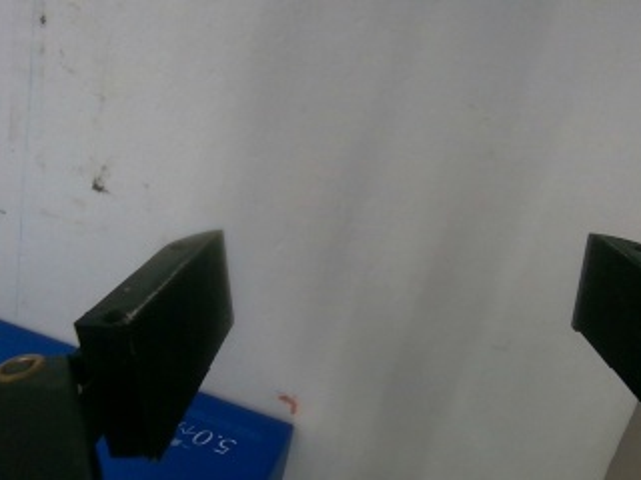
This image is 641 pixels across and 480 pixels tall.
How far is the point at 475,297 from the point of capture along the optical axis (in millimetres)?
180

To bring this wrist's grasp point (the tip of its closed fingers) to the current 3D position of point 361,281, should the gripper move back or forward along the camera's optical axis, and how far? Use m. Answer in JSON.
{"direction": "forward", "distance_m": 0.079}

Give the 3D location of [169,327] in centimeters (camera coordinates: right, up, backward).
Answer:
(-2.7, -1.6, -8.0)

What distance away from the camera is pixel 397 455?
0.202 metres

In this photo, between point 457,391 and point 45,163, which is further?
point 45,163

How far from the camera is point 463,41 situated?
0.163 m

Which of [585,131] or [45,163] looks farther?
[45,163]

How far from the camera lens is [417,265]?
18.4cm

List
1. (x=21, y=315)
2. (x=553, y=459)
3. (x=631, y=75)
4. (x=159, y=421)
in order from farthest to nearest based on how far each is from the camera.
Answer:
(x=21, y=315), (x=553, y=459), (x=631, y=75), (x=159, y=421)

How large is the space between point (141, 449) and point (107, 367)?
0.054 feet

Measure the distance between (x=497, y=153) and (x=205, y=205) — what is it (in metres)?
0.128

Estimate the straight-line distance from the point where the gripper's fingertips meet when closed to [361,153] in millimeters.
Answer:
81

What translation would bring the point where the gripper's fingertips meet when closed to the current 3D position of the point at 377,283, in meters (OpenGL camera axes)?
(0.005, -0.011, -0.077)

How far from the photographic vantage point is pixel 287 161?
18.9 cm

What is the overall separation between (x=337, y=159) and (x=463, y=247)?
0.212ft

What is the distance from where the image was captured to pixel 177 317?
83 millimetres

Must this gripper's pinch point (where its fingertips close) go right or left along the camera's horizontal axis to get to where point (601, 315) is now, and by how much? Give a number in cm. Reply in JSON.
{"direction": "right", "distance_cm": 3.9}

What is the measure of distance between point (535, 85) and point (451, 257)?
0.075 m

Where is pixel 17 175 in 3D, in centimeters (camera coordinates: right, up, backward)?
(-14.6, 3.2, -22.3)

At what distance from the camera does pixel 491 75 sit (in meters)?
0.163

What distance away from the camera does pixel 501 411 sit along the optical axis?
0.612 feet

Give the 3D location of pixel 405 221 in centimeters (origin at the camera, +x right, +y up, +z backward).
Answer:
(3.6, 0.8, -18.1)

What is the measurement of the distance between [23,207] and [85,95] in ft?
0.217

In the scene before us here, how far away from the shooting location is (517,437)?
187mm

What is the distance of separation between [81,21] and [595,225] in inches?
9.28

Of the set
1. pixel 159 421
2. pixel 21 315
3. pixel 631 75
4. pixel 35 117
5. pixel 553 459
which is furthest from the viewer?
pixel 21 315

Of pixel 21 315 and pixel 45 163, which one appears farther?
pixel 21 315
